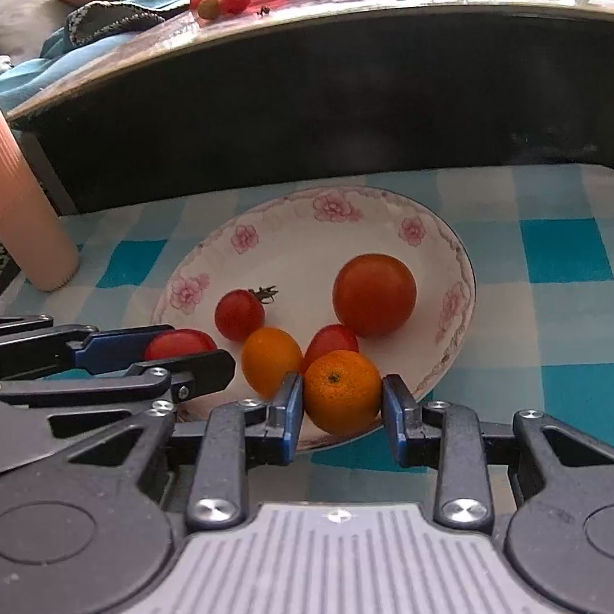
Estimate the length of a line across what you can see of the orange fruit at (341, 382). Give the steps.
Actual size ≈ 2.8 cm
Endpoints: (341, 350), (341, 435)
Size in the image = 435 - 350 = 85 px
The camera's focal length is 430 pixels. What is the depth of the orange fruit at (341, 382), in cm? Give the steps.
Depth = focal length × actual size / size in the image = 430 × 2.8 / 85 = 14.2 cm
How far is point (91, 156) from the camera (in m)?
0.357
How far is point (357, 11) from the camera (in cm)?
22.5
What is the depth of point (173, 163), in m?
0.352
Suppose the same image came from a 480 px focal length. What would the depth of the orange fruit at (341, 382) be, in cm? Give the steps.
Depth = focal length × actual size / size in the image = 480 × 2.8 / 85 = 15.8 cm
